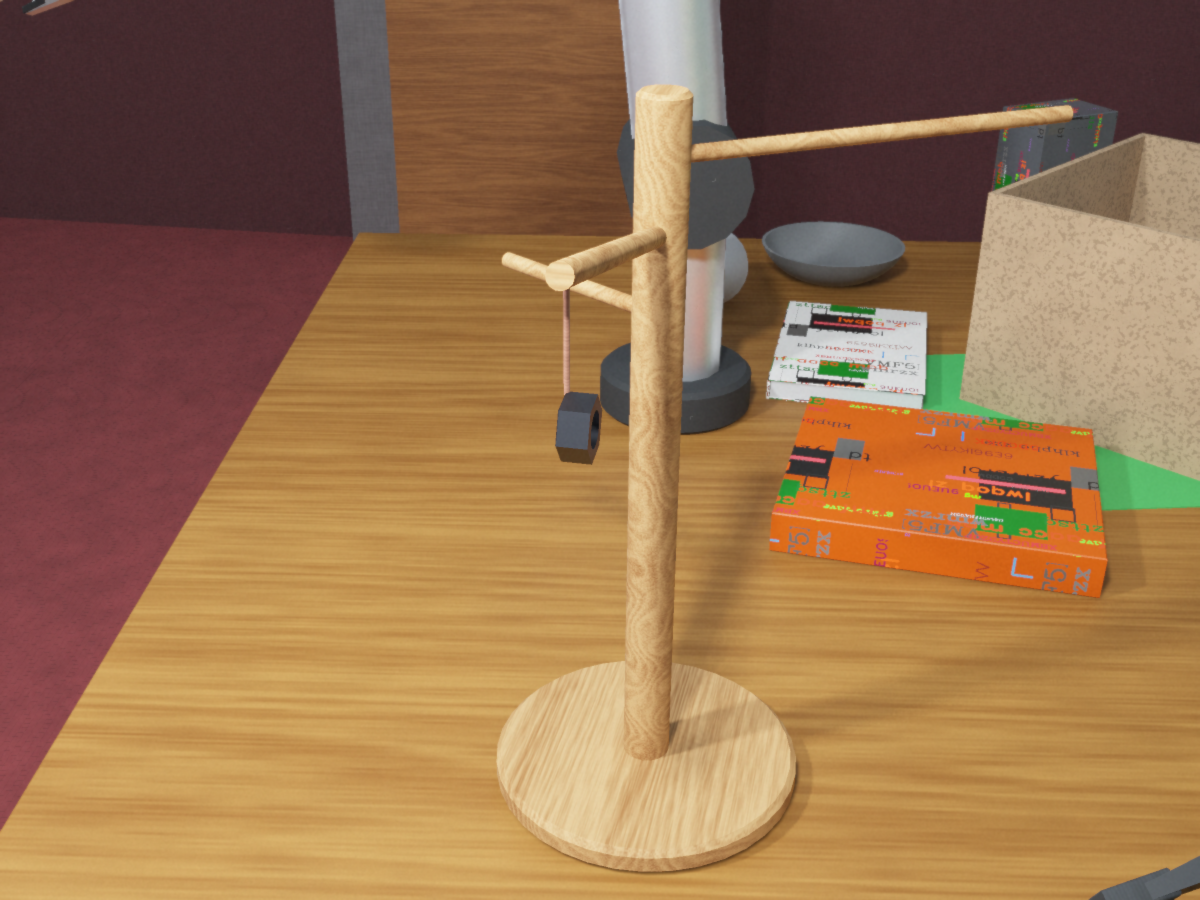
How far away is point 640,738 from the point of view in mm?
666

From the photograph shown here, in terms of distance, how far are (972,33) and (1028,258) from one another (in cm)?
239.4

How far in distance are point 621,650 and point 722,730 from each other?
10.3 cm

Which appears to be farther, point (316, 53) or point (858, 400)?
point (316, 53)

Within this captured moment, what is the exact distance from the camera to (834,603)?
823 mm

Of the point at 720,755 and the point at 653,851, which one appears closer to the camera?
the point at 653,851

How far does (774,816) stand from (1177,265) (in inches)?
20.42

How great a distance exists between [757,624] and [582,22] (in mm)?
1971

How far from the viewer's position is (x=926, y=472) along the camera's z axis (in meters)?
0.913

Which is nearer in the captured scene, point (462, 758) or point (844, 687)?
point (462, 758)

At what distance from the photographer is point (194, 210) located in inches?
144.88

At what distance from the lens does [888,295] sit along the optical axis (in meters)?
1.298

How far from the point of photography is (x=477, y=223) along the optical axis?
273.2 centimetres

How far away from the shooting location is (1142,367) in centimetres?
96.8

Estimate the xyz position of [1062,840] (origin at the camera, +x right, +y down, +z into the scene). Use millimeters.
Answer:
(221, 187, 644)

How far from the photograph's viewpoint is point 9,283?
130.19 inches

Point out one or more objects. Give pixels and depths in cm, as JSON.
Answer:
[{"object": "book", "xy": [850, 355], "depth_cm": 112.2}, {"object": "bowl", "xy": [832, 252], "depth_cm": 138.3}]

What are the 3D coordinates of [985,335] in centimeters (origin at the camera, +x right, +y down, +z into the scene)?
(30.1, -8.9, 105.0)
